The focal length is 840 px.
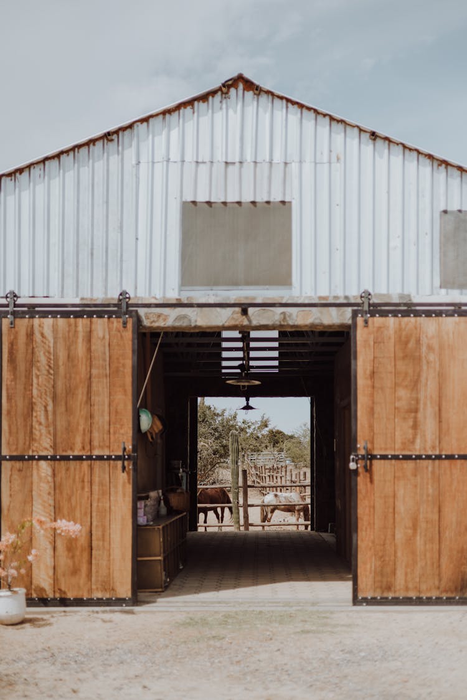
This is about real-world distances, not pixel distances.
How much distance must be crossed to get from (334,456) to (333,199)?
6680 mm

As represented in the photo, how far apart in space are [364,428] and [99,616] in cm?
301

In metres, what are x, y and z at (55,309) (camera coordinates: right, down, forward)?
(-1.77, -0.40, 8.35)

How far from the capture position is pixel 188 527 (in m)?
16.5

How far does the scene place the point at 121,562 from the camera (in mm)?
7949

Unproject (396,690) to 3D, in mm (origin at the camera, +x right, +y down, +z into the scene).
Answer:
(989, 2058, 5090)

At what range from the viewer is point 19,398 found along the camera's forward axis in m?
8.15

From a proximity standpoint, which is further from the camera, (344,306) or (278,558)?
(278,558)

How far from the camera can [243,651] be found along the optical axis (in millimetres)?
6203

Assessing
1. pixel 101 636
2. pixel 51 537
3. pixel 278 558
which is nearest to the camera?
pixel 101 636

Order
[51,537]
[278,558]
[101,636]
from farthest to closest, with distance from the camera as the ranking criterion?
1. [278,558]
2. [51,537]
3. [101,636]

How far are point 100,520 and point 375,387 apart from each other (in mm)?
2908

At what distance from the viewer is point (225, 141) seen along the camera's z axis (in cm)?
917

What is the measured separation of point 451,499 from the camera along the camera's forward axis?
26.2 ft

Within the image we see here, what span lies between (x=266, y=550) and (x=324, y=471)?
3385 millimetres

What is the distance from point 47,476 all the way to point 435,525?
372 centimetres

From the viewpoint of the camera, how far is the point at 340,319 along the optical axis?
8.26m

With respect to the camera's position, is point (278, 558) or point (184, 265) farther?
point (278, 558)

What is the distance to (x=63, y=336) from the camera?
8156 millimetres

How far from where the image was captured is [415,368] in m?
8.08

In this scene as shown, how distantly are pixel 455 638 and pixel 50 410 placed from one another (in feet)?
13.7

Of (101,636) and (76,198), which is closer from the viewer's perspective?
(101,636)

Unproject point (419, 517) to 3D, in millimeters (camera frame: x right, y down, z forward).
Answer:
(1759, 1583, 7965)
